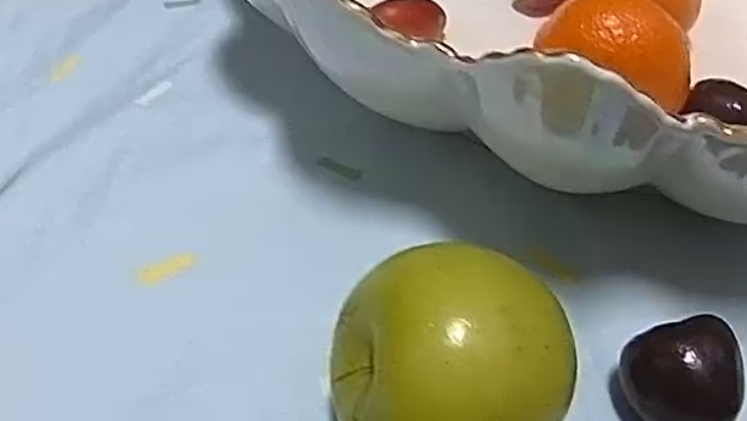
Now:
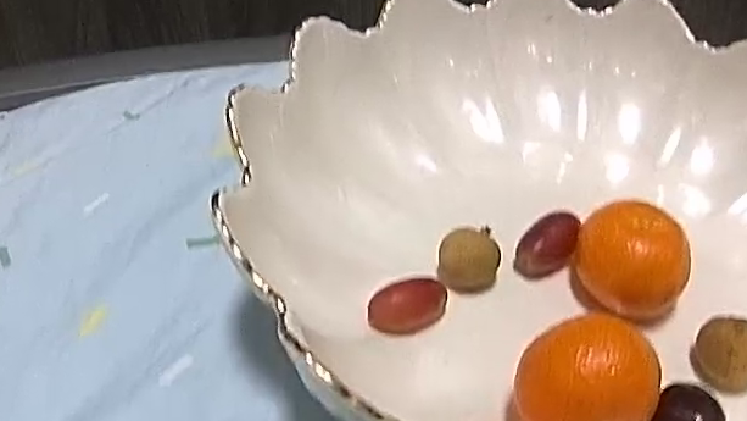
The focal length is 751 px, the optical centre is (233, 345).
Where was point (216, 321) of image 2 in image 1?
[199, 56]
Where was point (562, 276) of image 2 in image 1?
hidden
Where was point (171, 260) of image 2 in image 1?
[148, 17]
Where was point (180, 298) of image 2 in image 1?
[159, 43]
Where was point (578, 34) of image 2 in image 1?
out of view
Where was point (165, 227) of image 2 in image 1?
out of view
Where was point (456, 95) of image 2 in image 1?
out of view
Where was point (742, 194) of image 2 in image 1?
out of view
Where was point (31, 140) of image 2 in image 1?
out of view
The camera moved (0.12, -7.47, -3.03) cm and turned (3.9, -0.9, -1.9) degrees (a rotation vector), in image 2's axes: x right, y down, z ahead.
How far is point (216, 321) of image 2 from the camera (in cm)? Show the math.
In image 1: (199, 56)
Lens distortion: too large to triangulate
Estimated depth ≈ 28.6 cm
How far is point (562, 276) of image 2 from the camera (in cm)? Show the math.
In image 1: hidden, so can't triangulate
Estimated depth ≈ 27.6 cm
